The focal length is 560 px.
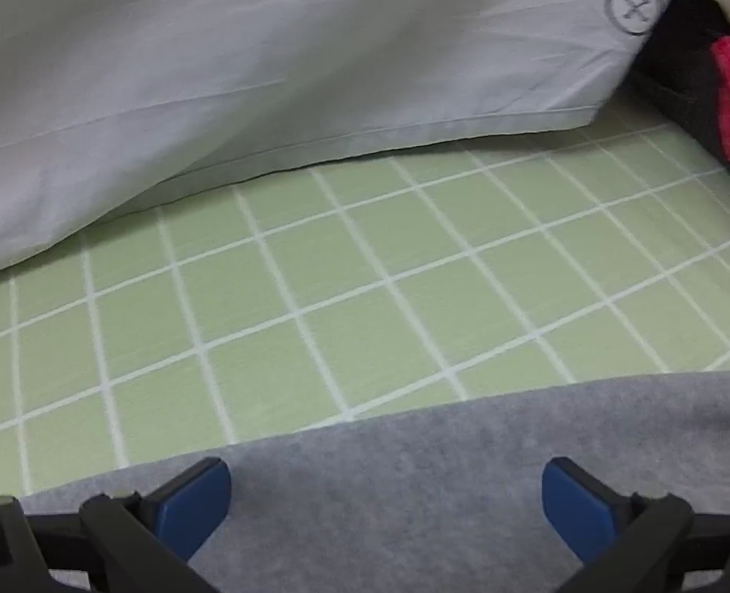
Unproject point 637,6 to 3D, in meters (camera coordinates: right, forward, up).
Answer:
(0.127, 0.218, 0.140)

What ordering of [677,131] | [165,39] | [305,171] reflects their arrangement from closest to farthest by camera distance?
[165,39], [305,171], [677,131]

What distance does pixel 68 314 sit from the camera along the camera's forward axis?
0.686ft

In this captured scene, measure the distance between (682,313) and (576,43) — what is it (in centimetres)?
13.4

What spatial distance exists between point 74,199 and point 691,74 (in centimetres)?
31.9

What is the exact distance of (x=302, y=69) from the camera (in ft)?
0.721

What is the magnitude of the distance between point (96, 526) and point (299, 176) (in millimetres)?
208

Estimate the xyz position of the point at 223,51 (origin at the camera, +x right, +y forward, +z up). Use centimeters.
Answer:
(-5.7, 20.5, 9.8)

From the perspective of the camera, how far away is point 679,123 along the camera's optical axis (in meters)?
0.296

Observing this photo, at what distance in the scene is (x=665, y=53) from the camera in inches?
10.62

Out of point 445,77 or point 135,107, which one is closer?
point 135,107

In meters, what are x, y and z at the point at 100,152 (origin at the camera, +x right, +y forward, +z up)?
(-0.112, 0.213, 0.062)

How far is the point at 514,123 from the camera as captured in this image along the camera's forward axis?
0.256 m

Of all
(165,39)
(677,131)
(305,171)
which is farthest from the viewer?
(677,131)

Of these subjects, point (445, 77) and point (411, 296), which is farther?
point (445, 77)

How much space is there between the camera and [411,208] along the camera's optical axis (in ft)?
0.804

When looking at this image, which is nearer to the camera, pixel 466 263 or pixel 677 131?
pixel 466 263

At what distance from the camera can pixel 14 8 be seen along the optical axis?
0.164 m

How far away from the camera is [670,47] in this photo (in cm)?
26.3

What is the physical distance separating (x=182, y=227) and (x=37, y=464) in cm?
12.0

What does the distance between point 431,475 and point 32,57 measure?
21.7 cm

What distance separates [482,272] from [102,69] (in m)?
0.176

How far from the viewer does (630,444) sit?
161 millimetres
